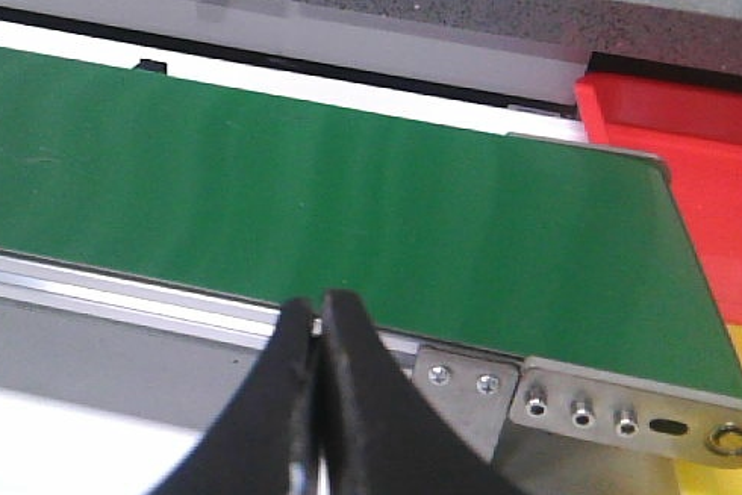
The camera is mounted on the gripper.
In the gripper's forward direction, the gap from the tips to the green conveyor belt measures 167 mm.
